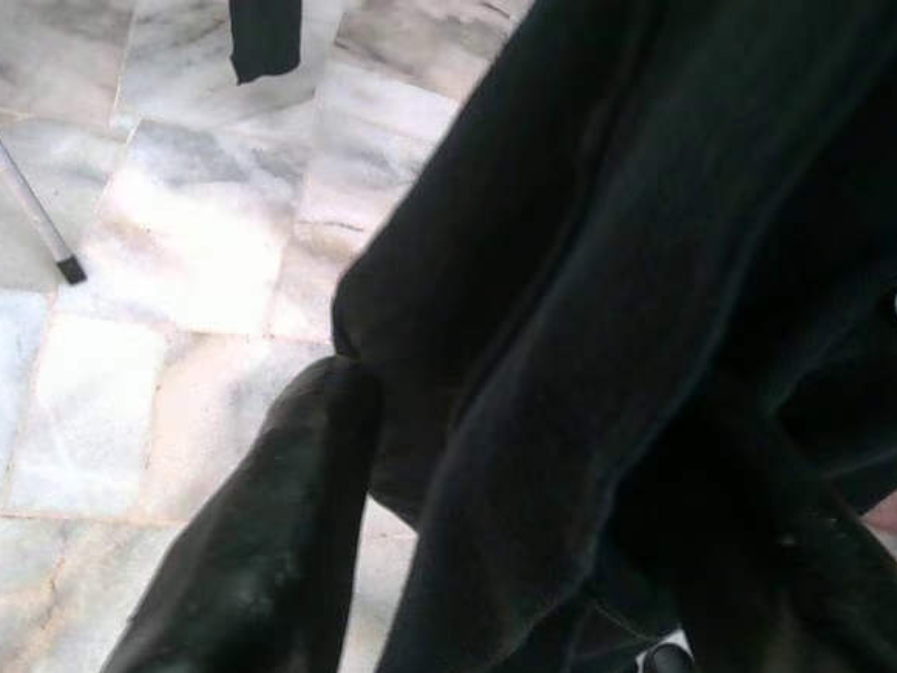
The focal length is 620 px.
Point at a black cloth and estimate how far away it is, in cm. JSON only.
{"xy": [266, 27], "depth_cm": 80.3}
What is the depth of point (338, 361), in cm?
8.9
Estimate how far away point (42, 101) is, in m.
0.920
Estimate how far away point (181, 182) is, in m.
0.892
